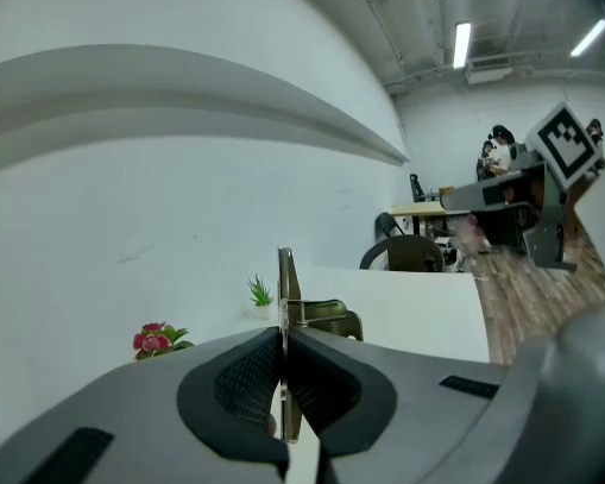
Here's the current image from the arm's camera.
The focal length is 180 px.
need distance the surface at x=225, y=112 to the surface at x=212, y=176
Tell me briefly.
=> Best guess: 9.6 inches.
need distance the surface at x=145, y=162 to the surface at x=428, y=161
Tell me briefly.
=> Best guess: 177.6 inches.
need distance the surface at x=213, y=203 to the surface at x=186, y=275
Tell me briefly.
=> Best guess: 8.4 inches.
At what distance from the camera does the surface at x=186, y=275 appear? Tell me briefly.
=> Roughly 15.8 inches from the viewpoint.
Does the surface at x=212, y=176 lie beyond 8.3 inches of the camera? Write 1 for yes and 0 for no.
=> 1
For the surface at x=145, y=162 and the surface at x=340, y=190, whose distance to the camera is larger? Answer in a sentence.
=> The surface at x=340, y=190 lies farther out.
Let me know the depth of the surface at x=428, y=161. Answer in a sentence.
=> The surface at x=428, y=161 sits about 129.1 inches away.
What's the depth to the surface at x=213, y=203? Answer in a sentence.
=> I'd estimate 18.3 inches.
